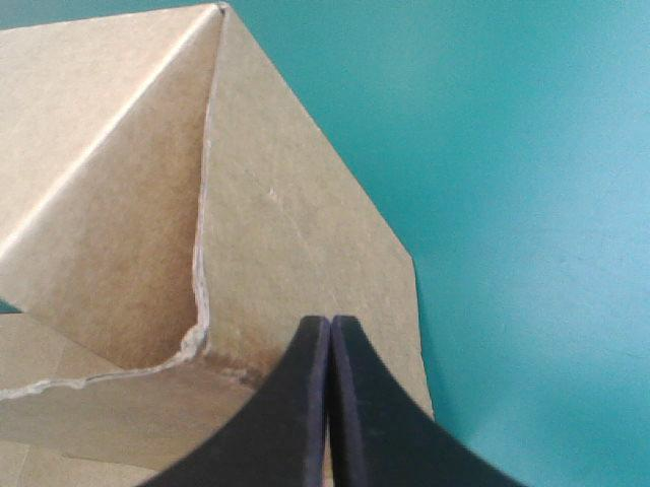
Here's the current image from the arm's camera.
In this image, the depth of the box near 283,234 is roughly 14.9 centimeters.
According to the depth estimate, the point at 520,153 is 26.8 centimeters from the camera.
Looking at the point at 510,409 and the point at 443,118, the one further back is the point at 443,118.
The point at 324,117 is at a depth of 33.8 centimeters.
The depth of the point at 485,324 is 25.3 centimeters.
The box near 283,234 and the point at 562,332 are 15.7 centimeters apart.
